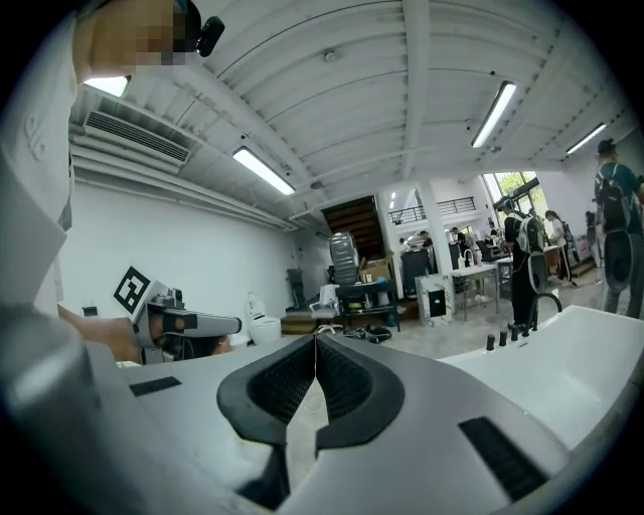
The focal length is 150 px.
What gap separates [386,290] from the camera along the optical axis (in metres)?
2.40

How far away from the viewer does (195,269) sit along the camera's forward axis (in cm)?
192.3

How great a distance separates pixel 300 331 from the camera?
9.721ft

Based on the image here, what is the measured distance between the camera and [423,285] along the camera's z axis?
216.6cm

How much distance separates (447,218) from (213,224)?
5.15 meters

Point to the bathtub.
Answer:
(564, 363)

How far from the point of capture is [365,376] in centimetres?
6.1

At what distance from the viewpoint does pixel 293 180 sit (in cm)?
261.3

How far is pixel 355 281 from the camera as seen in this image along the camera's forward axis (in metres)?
3.17

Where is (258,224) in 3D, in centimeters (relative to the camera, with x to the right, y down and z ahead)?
(-141.1, -76.9, 339.6)

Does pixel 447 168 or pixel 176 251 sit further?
pixel 447 168

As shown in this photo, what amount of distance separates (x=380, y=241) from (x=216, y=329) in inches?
157.71

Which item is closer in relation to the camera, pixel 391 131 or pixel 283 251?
pixel 391 131

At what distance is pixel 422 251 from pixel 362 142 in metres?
2.31

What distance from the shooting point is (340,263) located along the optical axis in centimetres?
335.9

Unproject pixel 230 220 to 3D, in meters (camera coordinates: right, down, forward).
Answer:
(-1.700, -0.717, 2.693)

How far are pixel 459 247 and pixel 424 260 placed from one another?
2.564 feet

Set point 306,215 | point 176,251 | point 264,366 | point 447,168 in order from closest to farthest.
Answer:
1. point 264,366
2. point 176,251
3. point 447,168
4. point 306,215
